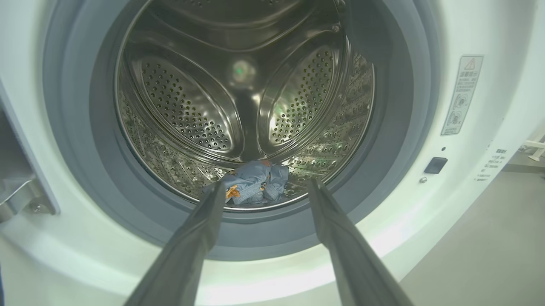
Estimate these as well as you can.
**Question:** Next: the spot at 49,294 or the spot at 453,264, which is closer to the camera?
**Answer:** the spot at 49,294

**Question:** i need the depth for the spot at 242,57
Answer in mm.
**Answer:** 421 mm

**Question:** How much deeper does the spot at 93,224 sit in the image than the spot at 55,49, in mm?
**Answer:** 76 mm

